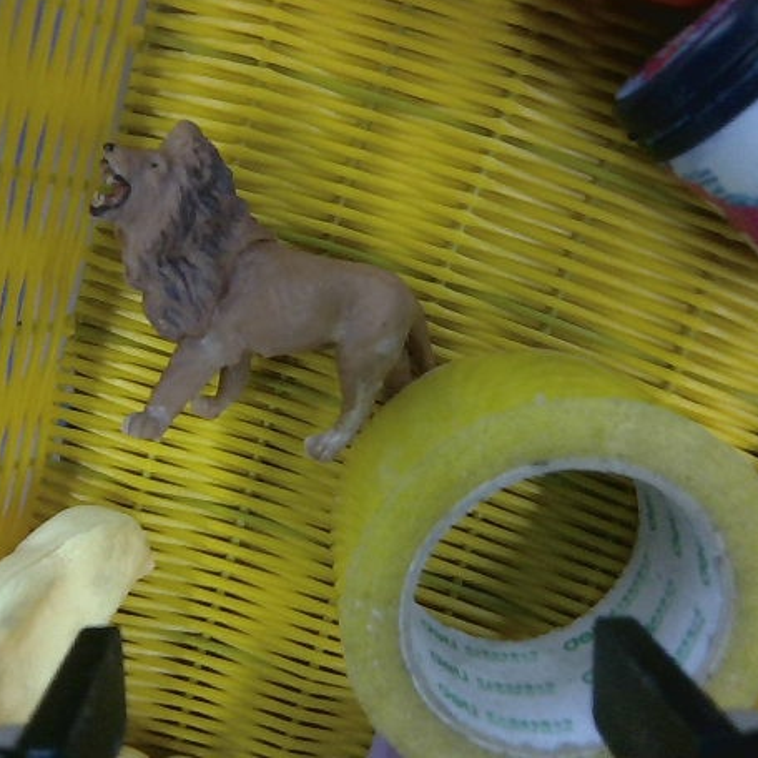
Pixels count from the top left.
<question>To widen the gap between the tape and the lion, which way in the picture should the tape be slid, left or right?</question>
<answer>right</answer>
<question>Answer true or false: the tape is to the left of the lion.</question>
<answer>false</answer>
